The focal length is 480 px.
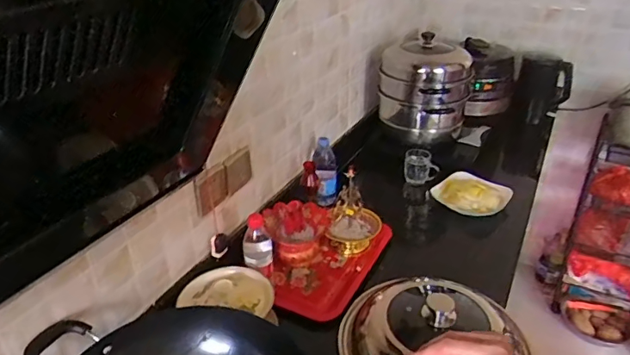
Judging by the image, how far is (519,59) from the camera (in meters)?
1.879

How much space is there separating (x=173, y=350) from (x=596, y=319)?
1936 millimetres

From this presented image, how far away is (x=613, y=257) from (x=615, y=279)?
106mm

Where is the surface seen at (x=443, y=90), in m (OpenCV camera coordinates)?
(0.407, -0.276, 1.522)

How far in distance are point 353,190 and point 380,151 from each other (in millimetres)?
544

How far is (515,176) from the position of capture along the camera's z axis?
2.064 m

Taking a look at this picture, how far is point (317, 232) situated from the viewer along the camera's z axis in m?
1.199

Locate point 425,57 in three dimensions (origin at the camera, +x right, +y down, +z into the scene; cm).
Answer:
(35.3, -38.4, 153.9)

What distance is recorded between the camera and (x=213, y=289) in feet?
3.085

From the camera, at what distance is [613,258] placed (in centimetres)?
198.9

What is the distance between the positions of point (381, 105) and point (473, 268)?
701 millimetres

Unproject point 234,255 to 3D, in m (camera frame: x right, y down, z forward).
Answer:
(-0.178, 0.172, 1.066)

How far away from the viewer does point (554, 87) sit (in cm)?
196.5

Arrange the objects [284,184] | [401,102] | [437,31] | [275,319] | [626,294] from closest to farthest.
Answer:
[275,319]
[284,184]
[401,102]
[626,294]
[437,31]

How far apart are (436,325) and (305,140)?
69.4 centimetres

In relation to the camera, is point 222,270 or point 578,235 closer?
point 222,270

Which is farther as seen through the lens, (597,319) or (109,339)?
(597,319)

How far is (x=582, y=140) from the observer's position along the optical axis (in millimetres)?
2080

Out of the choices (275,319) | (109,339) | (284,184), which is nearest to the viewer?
(109,339)

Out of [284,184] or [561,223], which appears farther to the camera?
[561,223]

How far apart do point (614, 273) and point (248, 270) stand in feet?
5.659

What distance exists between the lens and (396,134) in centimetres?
167.2

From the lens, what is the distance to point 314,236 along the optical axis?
119.7cm
